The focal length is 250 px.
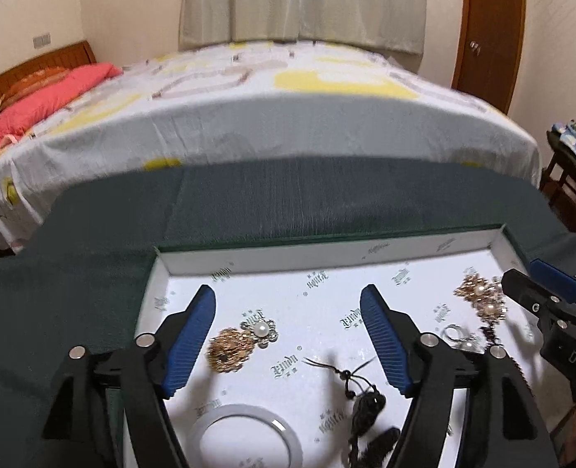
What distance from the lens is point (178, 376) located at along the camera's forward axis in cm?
6.9

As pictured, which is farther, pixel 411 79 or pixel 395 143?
pixel 411 79

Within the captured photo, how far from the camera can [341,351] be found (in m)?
0.157

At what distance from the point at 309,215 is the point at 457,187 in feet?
0.777

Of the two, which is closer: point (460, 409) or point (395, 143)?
point (460, 409)

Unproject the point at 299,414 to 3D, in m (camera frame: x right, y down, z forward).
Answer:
(0.007, 0.111, 0.128)

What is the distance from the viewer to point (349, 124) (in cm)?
35.5

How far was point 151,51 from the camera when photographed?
4.145 feet

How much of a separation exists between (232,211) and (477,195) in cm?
34.9

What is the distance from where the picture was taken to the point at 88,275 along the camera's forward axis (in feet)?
0.643

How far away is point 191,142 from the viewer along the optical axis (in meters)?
0.365

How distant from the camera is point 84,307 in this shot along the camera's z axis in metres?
0.170

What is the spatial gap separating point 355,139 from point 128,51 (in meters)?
1.922

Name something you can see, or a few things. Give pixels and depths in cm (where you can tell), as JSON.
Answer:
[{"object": "shallow white tray", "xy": [329, 258], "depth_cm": 19.7}, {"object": "black corded tassel", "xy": [364, 409], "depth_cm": 11.8}, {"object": "bed", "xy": [247, 115], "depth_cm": 35.0}, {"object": "green-clothed worktop", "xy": [308, 206], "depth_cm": 28.4}, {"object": "white bangle", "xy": [245, 440]}, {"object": "small pearl flower brooch", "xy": [263, 330], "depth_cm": 16.8}]

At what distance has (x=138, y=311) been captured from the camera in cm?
14.6

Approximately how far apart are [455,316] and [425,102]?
34.7 cm

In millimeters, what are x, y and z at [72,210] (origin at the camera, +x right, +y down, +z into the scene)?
(-330, -32, 285)

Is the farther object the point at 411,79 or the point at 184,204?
the point at 411,79
